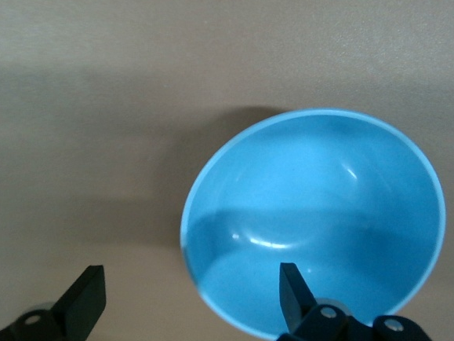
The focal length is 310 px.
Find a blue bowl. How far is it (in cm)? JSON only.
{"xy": [312, 223], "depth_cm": 20.7}
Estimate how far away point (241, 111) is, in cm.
19.8
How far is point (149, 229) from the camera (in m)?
0.222
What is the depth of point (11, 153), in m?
0.209
